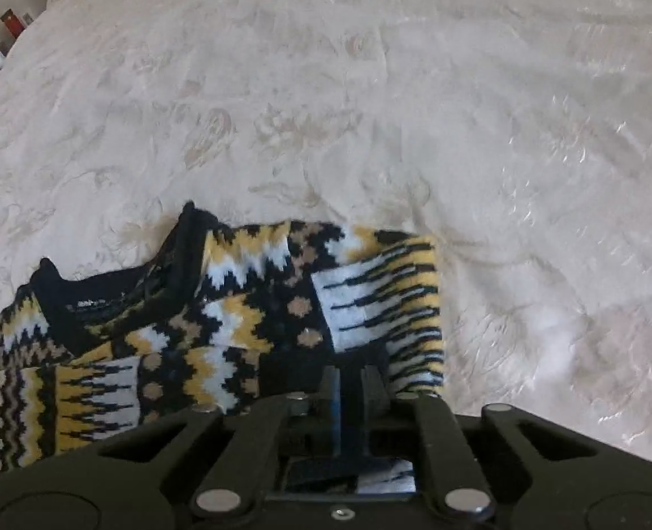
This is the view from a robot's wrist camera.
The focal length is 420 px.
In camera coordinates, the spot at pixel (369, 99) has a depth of 30.6 centimeters.
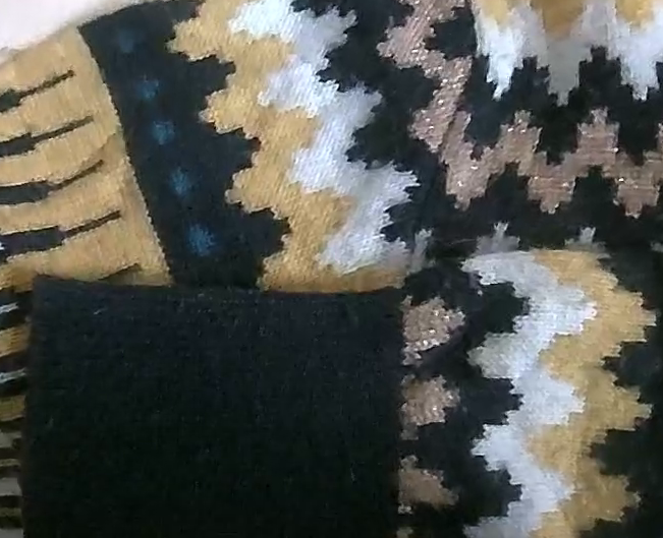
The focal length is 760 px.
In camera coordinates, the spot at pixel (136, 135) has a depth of 14.8 centimeters.
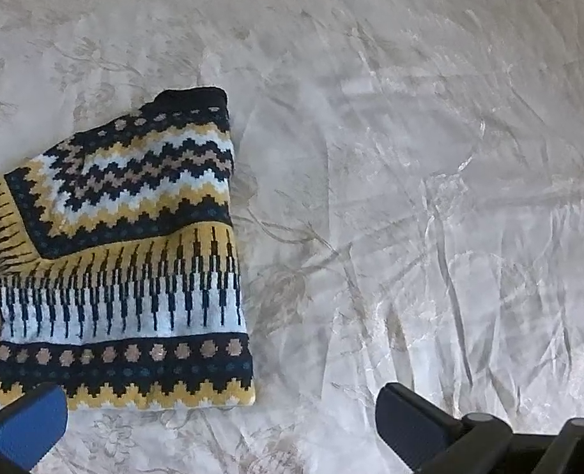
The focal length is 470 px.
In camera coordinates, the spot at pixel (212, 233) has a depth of 33.9 centimeters.
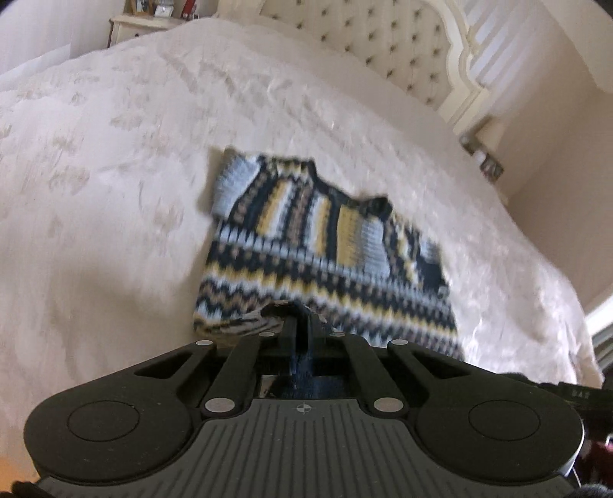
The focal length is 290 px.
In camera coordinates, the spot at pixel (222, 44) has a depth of 73.1 centimeters.
